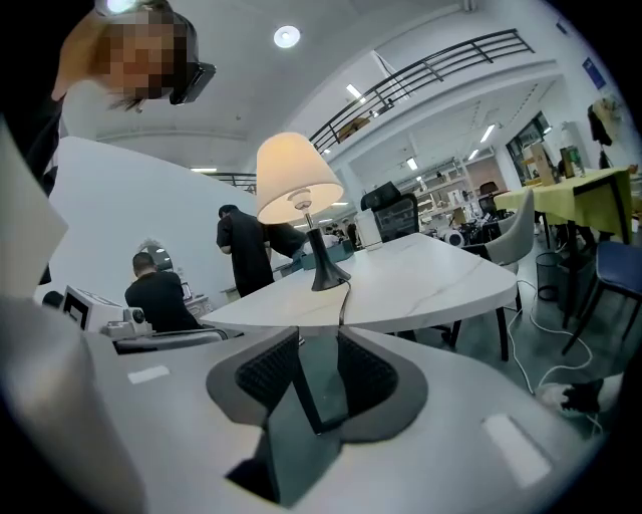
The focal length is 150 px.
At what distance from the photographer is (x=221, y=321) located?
0.30 m

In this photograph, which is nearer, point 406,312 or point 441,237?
point 406,312

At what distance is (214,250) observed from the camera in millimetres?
1770

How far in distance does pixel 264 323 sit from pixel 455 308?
23.7cm

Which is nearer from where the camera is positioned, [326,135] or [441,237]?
[441,237]

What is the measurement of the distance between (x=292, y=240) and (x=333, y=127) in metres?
3.35

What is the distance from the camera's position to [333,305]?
20.9 centimetres

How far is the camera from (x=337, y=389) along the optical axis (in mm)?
758

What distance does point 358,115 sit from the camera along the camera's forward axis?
8.724 ft

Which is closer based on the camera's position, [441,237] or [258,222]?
[258,222]

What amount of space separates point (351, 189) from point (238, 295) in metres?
2.86

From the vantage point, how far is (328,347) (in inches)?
48.86

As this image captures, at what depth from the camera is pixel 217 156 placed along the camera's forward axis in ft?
13.33

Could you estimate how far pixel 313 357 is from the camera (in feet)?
3.82

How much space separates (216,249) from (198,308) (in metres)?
0.82

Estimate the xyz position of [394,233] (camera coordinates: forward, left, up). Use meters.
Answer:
(1.122, -0.615, 0.173)

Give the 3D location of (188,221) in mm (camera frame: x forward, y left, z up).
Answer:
(1584, 1644, 434)
